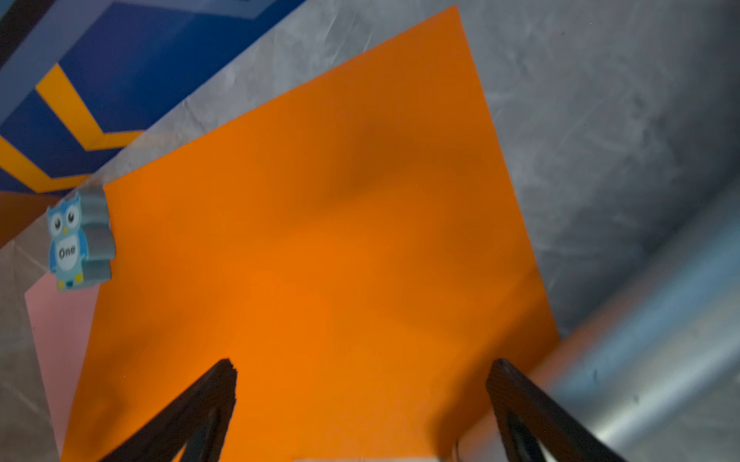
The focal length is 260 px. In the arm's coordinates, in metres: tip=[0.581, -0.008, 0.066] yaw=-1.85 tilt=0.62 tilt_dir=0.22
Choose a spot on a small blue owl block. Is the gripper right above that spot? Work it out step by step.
Small blue owl block: at (83, 246)
Where the gripper would land: (393, 329)
Offset right in the picture ≈ -0.245 m
Offset up in the picture ≈ 0.042 m
Picture right, in the arm's axes = (cos(yaw), sin(yaw)) = (cos(-1.85), sin(-1.85)) = (-0.276, -0.961)
Picture up, in the arm's axes = (-sin(yaw), cos(yaw)) = (0.961, -0.276)
Move = offset right × picture right + offset up × picture up = -0.245 × (-0.276, -0.961) + 0.042 × (0.961, -0.276) = (0.108, 0.224) m
New position = tip + move = (0.581, -0.008) + (0.108, 0.224) = (0.689, 0.216) m
Length of the move = √(0.108² + 0.224²) = 0.249 m
Lined up (within 0.02 m)? 0.249 ≥ 0.02, so no
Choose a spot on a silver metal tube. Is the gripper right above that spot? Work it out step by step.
Silver metal tube: at (656, 347)
Where the gripper would land: (393, 329)
Offset right in the picture ≈ 0.096 m
Offset up in the picture ≈ 0.012 m, ignoring height (the point only appears below the landing spot because of the viewpoint)
Picture right, in the arm's axes = (cos(yaw), sin(yaw)) = (cos(-1.85), sin(-1.85)) = (-0.276, -0.961)
Picture up, in the arm's axes = (-sin(yaw), cos(yaw)) = (0.961, -0.276)
Move = offset right × picture right + offset up × picture up = 0.096 × (-0.276, -0.961) + 0.012 × (0.961, -0.276) = (-0.015, -0.096) m
New position = tip + move = (0.581, -0.008) + (-0.015, -0.096) = (0.566, -0.104) m
Length of the move = √((-0.015)² + (-0.096)²) = 0.097 m
Lined up (within 0.02 m)? 0.097 ≥ 0.02, so no
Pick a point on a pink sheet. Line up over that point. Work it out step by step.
Pink sheet: at (60, 312)
Where the gripper would land: (393, 329)
Offset right in the picture ≈ -0.316 m
Offset up in the picture ≈ -0.017 m, ignoring height (the point only appears above the landing spot because of the viewpoint)
Picture right, in the arm's axes = (cos(yaw), sin(yaw)) = (cos(-1.85), sin(-1.85)) = (-0.276, -0.961)
Picture up, in the arm's axes = (-sin(yaw), cos(yaw)) = (0.961, -0.276)
Move = offset right × picture right + offset up × picture up = -0.316 × (-0.276, -0.961) + (-0.017) × (0.961, -0.276) = (0.071, 0.308) m
New position = tip + move = (0.581, -0.008) + (0.071, 0.308) = (0.652, 0.300) m
Length of the move = √(0.071² + 0.308²) = 0.316 m
Already lined up (within 0.02 m)? 0.316 ≥ 0.02, so no
